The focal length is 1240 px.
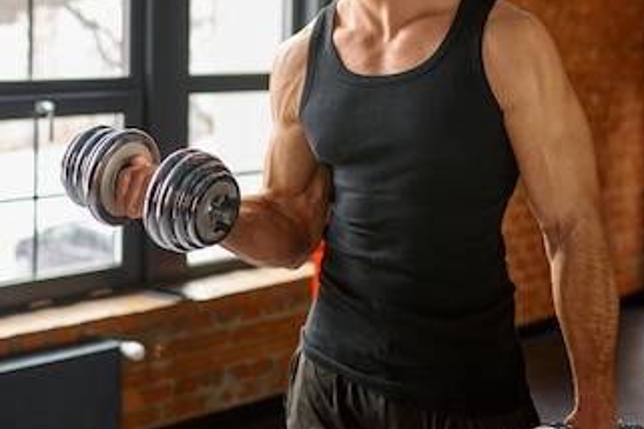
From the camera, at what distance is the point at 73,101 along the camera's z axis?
374cm

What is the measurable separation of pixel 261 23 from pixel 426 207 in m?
2.66

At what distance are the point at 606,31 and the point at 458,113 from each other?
4221mm

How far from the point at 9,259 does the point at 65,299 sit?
24 cm

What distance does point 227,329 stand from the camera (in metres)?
4.10

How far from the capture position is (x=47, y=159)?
3.70 meters

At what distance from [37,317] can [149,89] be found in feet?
2.68

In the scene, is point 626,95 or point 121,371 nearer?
point 121,371

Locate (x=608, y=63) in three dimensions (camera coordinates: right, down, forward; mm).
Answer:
(1334, -707, 5836)

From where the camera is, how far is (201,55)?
4161 mm

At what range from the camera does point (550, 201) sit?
5.89 feet

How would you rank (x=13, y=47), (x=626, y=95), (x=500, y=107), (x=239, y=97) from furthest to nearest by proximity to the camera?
(x=626, y=95)
(x=239, y=97)
(x=13, y=47)
(x=500, y=107)

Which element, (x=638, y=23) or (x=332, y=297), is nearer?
(x=332, y=297)

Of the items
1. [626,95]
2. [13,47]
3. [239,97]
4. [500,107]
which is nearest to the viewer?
[500,107]

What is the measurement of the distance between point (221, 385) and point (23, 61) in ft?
4.17

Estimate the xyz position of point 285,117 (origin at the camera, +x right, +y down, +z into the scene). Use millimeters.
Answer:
(-60, -163, 2063)

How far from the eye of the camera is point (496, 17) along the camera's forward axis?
181 centimetres

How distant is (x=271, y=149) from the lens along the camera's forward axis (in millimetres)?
2105

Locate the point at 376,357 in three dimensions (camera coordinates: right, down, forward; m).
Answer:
(0.08, 0.22, 1.90)

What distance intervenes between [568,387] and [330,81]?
10.4 ft

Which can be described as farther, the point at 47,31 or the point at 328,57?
the point at 47,31

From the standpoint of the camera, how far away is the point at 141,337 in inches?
151

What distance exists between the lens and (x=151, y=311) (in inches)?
151
